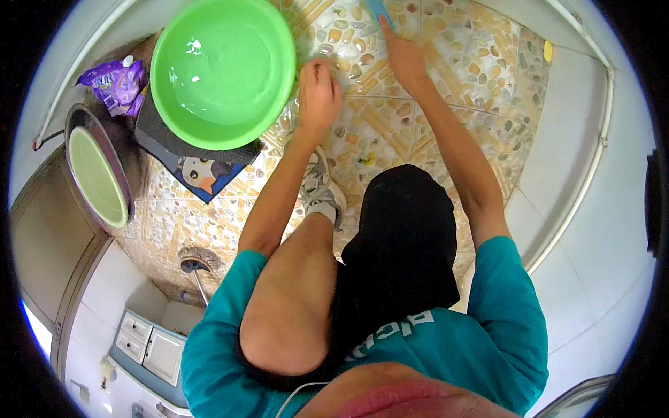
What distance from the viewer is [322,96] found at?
34.2cm

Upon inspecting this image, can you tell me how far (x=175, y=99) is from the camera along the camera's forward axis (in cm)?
35.0

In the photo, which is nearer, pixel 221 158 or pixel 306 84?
pixel 306 84

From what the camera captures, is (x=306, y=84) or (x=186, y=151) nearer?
(x=306, y=84)

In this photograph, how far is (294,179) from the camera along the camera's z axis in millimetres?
365

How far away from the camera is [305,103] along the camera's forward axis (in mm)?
357

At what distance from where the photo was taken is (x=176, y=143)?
49.0 centimetres

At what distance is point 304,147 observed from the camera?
0.366 meters

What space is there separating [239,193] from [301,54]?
1.492ft

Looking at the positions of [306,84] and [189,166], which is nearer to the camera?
[306,84]

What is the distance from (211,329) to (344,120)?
488 mm

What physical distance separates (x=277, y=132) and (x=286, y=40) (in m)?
0.258

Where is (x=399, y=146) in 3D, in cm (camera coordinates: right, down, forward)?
(16.6, -15.2, 52.5)

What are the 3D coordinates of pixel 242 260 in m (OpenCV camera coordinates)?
(-0.138, 0.082, 0.288)

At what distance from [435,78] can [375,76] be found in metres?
0.143

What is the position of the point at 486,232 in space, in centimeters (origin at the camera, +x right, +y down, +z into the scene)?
(20.8, 3.8, 23.9)

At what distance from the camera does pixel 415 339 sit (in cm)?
19.1

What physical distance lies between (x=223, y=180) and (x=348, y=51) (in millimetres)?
509

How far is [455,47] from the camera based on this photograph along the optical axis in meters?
0.331

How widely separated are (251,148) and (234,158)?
0.201 feet

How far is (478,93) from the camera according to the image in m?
0.395
